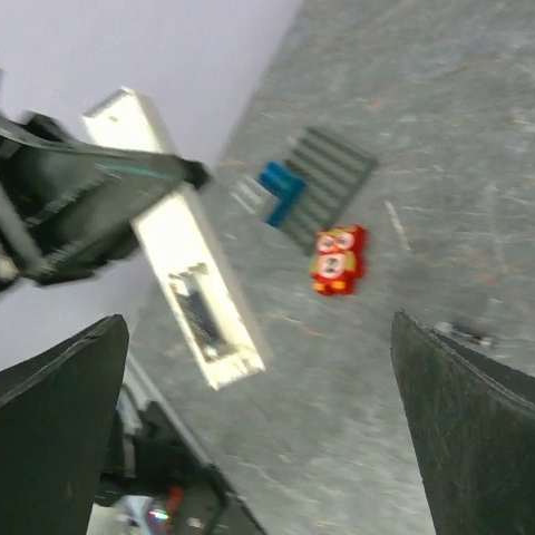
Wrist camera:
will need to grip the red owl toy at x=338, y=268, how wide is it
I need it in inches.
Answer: 2.1in
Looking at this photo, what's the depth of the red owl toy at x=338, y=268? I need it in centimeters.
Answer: 47.7cm
